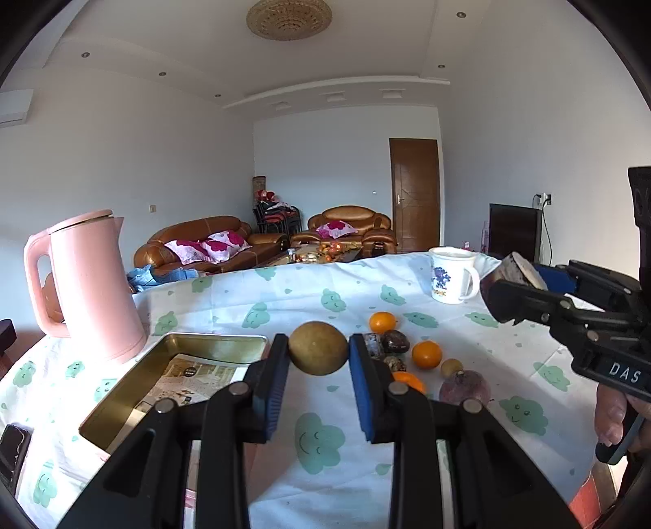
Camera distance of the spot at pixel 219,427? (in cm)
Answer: The camera is 5.8 cm from the spot at pixel 219,427.
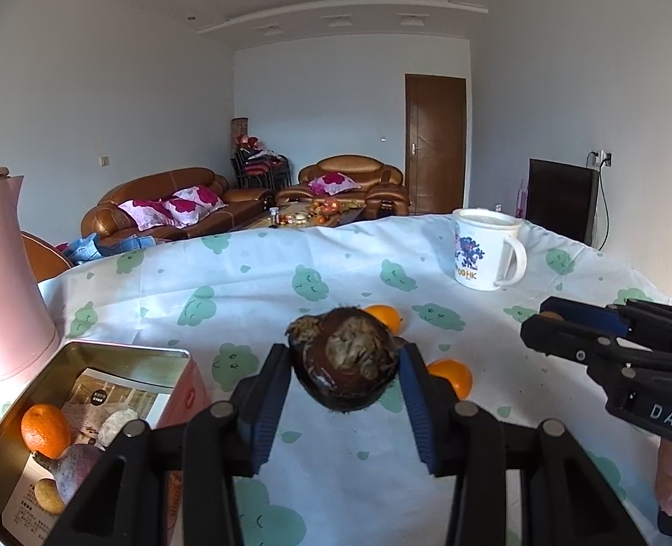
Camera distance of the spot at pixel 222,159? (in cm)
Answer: The camera is 395.3 cm from the spot at pixel 222,159.
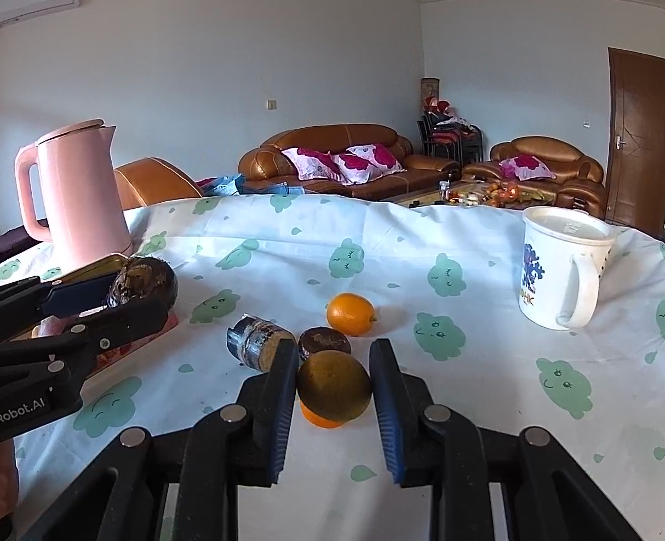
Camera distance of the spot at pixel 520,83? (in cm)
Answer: The camera is 315.8 cm from the spot at pixel 520,83.
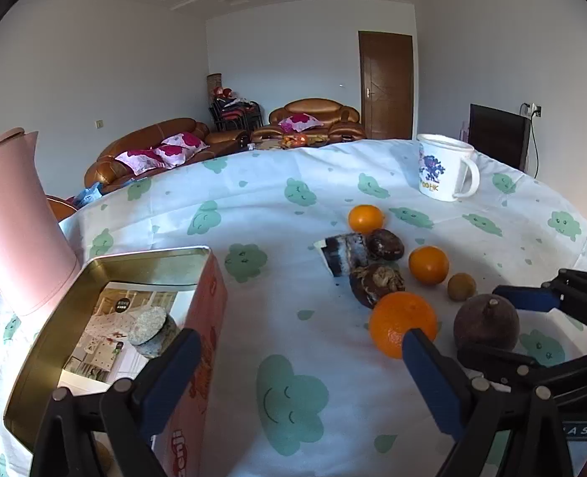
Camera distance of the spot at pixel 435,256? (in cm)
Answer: The camera is 19.9 cm from the spot at pixel 435,256.
